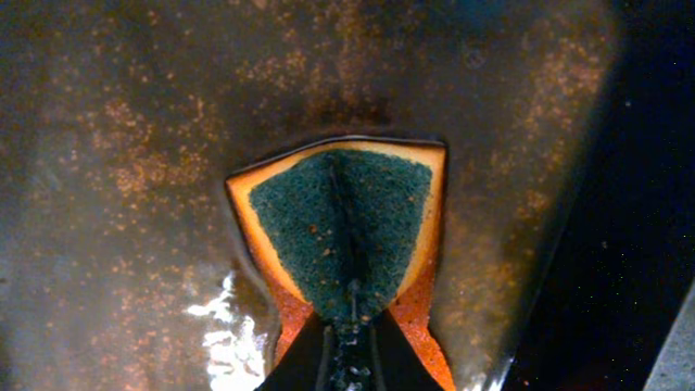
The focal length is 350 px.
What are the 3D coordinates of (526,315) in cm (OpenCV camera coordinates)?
(5.6, 3.8, 11.2)

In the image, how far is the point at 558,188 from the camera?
0.106 metres

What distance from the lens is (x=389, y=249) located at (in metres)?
0.086

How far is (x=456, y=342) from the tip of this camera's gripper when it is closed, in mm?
41

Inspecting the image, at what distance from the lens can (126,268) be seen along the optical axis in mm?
104

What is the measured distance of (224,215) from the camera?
0.103 m

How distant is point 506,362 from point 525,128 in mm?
74

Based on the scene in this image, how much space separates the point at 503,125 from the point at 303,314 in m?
0.076

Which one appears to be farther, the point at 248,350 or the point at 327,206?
the point at 248,350

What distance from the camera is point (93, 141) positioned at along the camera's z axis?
0.098 meters

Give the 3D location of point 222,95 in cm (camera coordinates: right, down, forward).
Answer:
(-3.6, -2.8, 9.8)

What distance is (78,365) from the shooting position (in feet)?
0.354

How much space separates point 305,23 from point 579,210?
0.096 metres

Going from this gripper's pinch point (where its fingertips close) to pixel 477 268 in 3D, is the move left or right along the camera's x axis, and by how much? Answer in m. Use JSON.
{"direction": "right", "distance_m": 0.040}

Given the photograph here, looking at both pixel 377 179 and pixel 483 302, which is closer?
pixel 377 179

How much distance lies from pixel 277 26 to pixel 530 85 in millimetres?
73

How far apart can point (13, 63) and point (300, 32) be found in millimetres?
77

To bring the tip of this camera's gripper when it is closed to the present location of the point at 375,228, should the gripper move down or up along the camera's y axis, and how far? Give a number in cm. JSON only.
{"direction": "up", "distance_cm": 2.6}

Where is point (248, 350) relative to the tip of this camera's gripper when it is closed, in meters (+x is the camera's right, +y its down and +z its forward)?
(-0.031, 0.015, 0.015)

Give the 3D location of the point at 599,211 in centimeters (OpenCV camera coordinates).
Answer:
(7.0, 0.4, 9.8)

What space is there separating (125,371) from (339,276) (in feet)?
0.266

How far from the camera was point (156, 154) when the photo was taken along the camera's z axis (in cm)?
9.9

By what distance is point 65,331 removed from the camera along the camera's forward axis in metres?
0.106

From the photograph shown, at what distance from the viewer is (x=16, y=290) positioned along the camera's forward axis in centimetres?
10.3
